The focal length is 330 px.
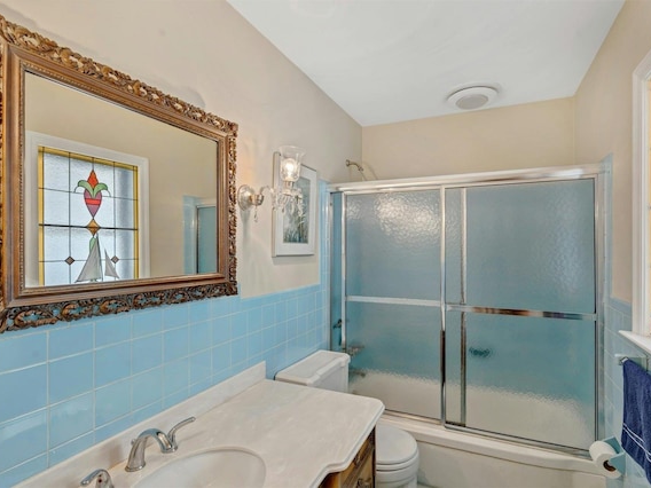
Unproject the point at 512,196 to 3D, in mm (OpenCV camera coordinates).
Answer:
(1106, -279, 1906)

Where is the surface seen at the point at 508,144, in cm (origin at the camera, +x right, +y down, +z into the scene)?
(140, -76, 247)

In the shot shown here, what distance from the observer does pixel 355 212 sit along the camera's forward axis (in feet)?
7.69

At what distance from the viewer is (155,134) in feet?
3.68

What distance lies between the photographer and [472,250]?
6.55ft

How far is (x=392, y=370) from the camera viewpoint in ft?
7.33

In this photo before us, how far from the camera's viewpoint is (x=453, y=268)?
2042 mm

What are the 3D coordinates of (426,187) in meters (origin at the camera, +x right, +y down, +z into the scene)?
(0.66, -0.37, 2.11)

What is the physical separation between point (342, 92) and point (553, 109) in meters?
1.54

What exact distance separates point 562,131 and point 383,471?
2.50 meters

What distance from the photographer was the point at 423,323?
2124 millimetres

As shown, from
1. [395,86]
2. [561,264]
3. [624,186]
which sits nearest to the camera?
[624,186]

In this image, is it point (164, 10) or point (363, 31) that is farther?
point (363, 31)

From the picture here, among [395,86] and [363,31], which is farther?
[395,86]

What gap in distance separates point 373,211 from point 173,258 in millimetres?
1442

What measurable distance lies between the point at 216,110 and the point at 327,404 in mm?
1284

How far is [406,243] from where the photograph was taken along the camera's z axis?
7.15ft

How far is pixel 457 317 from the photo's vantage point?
2.03 m

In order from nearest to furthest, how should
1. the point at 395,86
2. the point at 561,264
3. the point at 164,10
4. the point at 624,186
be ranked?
1. the point at 164,10
2. the point at 624,186
3. the point at 561,264
4. the point at 395,86

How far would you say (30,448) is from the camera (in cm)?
81

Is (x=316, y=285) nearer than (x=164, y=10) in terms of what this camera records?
No

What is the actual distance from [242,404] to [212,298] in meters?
0.45

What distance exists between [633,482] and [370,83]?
239 cm
